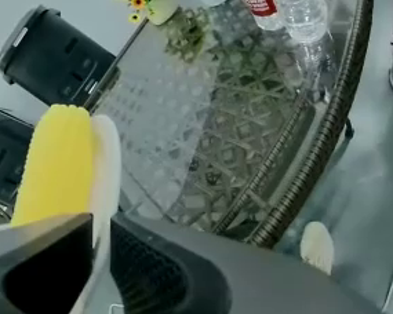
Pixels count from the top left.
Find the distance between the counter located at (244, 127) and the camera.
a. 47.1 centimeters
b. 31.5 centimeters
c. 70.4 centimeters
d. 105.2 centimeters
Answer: b
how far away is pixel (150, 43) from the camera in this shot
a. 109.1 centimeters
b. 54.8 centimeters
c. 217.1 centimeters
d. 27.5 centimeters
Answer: b
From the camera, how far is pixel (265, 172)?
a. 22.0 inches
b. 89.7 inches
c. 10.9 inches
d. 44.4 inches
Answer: c
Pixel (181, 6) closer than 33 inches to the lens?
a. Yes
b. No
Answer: a
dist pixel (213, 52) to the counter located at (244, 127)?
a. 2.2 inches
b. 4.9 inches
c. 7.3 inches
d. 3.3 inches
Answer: c
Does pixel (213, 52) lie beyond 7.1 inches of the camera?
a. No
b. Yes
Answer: b
